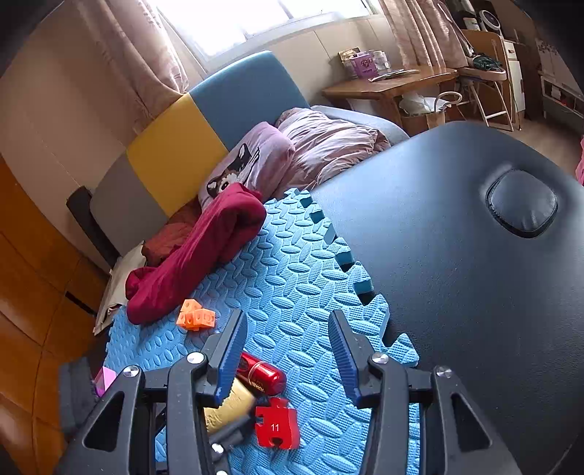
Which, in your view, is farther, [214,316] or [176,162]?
[176,162]

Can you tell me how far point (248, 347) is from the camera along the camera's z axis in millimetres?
225

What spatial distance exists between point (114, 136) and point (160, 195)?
0.532m

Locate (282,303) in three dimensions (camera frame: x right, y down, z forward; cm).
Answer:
(-0.5, 5.3, 24.2)

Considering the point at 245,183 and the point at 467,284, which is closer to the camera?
the point at 467,284

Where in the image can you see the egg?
(226, 406)

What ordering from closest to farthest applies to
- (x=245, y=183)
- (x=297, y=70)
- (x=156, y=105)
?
(x=245, y=183) → (x=156, y=105) → (x=297, y=70)

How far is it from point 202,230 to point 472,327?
36.2cm

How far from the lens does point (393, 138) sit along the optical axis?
42.5 centimetres

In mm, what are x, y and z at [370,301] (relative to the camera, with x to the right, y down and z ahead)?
(80, 44, 201)

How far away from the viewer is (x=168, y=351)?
0.905 feet

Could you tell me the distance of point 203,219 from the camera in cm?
35.3

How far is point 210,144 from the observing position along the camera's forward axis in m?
0.768

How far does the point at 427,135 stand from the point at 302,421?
0.515 meters

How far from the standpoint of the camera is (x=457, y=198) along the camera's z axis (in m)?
0.226

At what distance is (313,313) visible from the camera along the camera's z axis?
0.708 feet

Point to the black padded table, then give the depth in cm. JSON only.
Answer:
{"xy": [456, 274], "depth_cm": 17.0}

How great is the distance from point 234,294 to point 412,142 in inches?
16.72

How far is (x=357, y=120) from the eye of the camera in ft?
1.710
